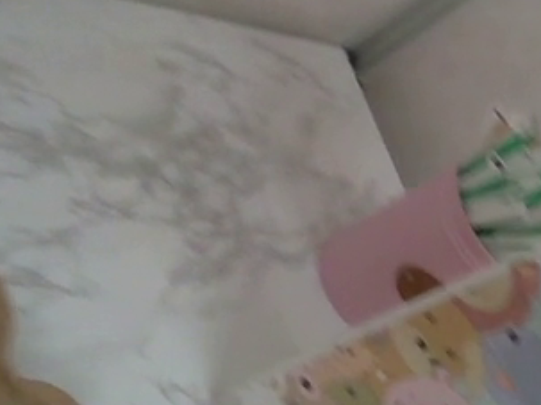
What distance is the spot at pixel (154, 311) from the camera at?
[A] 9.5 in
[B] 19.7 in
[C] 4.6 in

[B]

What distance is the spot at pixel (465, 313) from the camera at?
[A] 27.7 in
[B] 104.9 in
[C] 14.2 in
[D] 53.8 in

[C]

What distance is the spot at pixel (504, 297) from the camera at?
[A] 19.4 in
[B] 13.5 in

[B]

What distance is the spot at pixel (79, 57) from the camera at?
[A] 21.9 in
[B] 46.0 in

[A]

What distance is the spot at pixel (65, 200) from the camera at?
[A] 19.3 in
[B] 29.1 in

[A]

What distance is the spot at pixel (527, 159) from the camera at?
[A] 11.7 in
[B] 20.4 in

[B]

